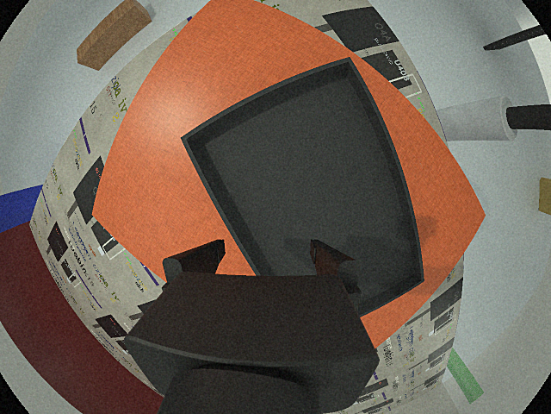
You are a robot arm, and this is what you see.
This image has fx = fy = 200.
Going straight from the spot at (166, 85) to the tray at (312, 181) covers 22.2 cm.
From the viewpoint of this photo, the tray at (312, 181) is 21.9 cm away.
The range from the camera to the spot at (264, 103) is 20.0 cm.
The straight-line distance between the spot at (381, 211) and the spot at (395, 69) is 19.1 cm.
